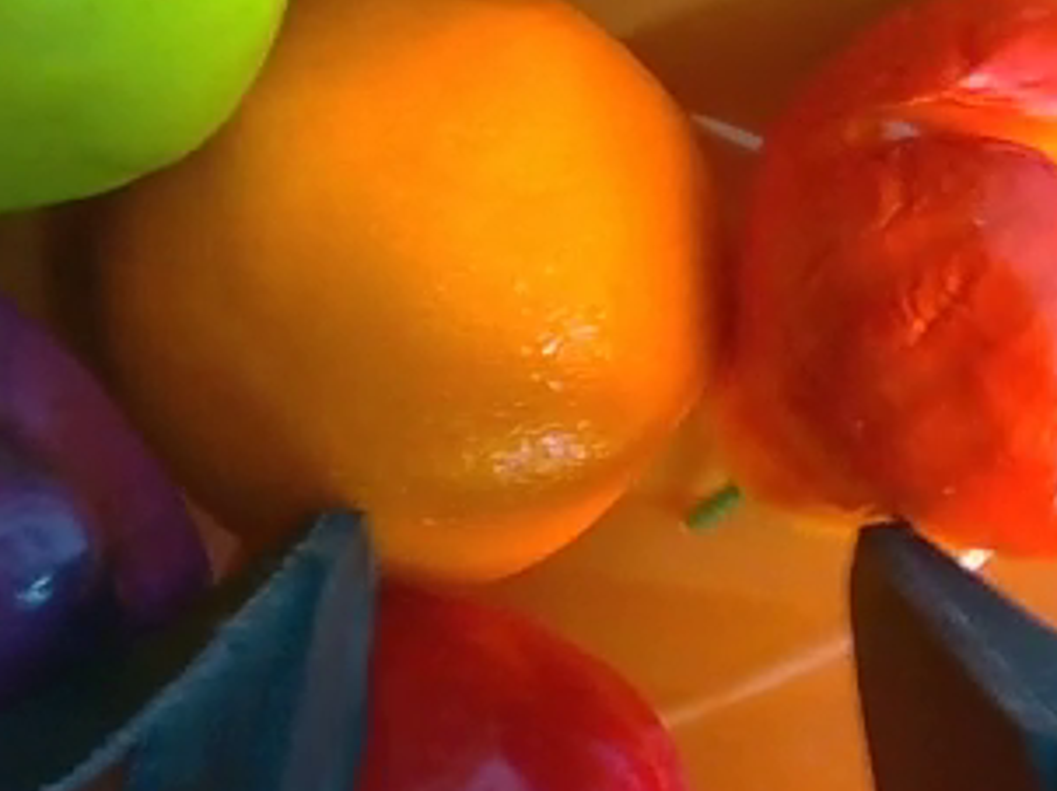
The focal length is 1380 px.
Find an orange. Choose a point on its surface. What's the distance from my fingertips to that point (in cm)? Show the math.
Where the fingertips would meet: pixel (606, 550), depth ≈ 14.9 cm
Orange: pixel (411, 302), depth ≈ 12.3 cm
Forward = object depth − fingertip depth = 12.3 − 14.9 = -2.6 cm
Right of the fingertips ≈ -1.7 cm
Down from the fingertips ≈ -2.5 cm
Total distance = √(forward² + right² + down²) = √((-2.6)² + (-1.7)² + (-2.5)²) = 4.0 cm
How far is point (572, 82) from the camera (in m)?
0.128
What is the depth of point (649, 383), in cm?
13.2
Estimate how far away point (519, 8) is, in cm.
13.0
